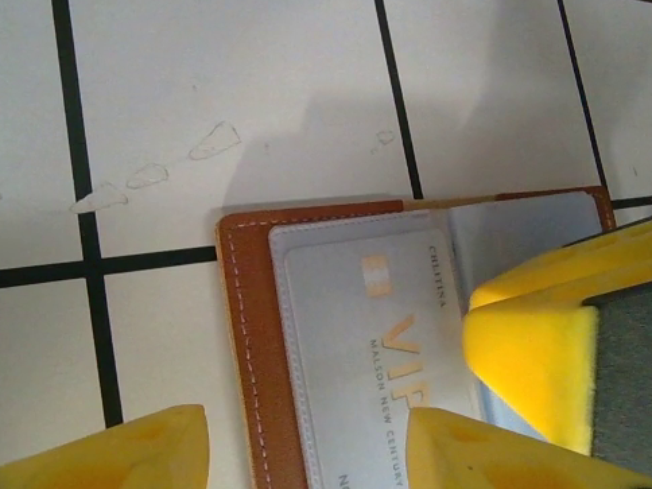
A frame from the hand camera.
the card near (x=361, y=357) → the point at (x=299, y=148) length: 61 mm
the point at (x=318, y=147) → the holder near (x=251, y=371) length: 66 mm
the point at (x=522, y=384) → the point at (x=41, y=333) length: 108 mm
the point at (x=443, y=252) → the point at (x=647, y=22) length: 192 mm
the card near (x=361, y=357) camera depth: 145 mm
